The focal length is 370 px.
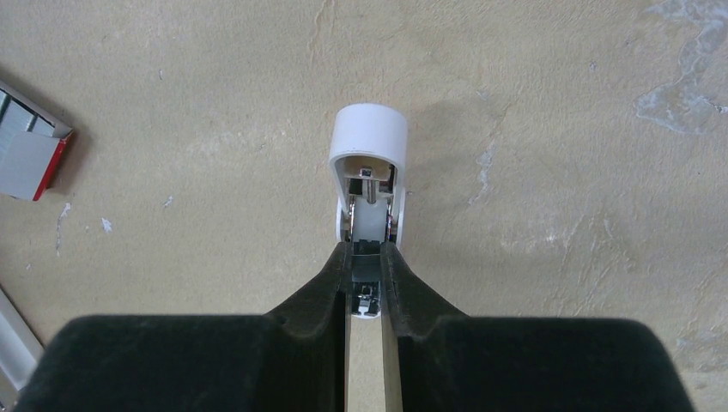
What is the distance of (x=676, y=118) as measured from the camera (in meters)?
0.157

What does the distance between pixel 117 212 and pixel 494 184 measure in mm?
184

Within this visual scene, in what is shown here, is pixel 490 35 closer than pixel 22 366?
Yes

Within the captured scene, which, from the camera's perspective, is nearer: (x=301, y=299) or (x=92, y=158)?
(x=301, y=299)

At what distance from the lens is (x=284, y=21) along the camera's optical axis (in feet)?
0.521

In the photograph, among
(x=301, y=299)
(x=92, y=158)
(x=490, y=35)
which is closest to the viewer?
(x=301, y=299)

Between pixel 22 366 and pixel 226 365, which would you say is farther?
pixel 22 366

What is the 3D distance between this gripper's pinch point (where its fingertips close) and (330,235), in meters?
0.035

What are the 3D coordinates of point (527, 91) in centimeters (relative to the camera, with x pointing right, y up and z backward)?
(6.7, 5.2, -15.8)

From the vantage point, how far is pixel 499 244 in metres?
0.174

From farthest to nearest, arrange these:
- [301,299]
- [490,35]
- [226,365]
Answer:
[490,35] > [301,299] > [226,365]

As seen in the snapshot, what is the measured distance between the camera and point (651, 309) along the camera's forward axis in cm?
17.6

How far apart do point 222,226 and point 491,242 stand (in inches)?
5.09

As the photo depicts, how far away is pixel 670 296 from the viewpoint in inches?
6.84

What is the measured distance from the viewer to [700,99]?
0.154 metres

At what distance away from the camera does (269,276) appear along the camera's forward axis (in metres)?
0.186

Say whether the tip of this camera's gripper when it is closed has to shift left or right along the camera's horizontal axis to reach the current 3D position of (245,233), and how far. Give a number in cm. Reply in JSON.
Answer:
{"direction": "left", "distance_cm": 6.0}

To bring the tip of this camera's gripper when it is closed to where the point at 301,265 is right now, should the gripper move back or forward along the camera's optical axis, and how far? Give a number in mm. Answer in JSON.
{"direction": "forward", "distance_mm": 34}

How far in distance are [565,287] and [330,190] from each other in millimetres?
120

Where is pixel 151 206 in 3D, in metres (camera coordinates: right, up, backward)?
(-0.108, 0.003, -0.182)

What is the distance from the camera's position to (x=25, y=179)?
0.548 ft

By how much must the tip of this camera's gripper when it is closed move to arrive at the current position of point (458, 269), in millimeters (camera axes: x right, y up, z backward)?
(44, -12, -29)

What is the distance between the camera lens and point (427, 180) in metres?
0.170

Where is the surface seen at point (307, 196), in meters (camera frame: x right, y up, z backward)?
(-0.030, 0.008, -0.175)

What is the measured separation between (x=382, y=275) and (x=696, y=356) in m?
0.179

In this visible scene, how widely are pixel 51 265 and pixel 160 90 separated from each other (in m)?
0.113

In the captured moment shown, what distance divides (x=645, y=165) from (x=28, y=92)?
28.4 centimetres
